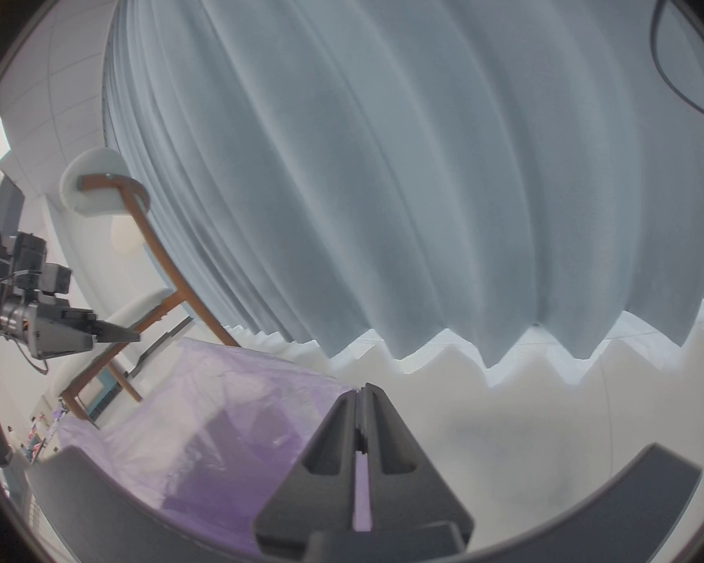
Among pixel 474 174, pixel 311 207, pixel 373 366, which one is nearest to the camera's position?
pixel 474 174

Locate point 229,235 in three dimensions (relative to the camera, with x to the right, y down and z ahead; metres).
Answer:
(-0.346, -0.132, 0.541)

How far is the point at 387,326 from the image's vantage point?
0.401 m

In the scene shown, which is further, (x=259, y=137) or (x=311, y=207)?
(x=259, y=137)

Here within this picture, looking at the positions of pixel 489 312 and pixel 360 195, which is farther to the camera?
pixel 360 195

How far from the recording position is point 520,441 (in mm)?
192

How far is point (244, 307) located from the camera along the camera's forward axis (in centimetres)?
80.1

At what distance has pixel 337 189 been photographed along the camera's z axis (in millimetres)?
306

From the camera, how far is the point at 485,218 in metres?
0.201

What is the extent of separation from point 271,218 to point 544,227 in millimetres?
489

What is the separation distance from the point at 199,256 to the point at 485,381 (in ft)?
3.245

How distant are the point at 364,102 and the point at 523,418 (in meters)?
0.518

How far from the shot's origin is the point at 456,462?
21.8 cm

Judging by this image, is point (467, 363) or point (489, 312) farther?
point (467, 363)

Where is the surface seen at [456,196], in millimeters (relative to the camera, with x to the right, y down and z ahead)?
(105, -87, 189)

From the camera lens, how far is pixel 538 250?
0.232 meters

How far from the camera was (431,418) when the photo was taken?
304 mm

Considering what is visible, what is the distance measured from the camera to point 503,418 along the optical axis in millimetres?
235

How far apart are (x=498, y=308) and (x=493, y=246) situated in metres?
0.092

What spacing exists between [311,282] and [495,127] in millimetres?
449

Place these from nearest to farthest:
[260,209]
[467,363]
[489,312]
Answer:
[489,312], [467,363], [260,209]

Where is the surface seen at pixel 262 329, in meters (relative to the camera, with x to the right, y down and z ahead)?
(-0.387, 0.203, 0.854)

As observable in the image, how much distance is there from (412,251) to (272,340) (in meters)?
0.757
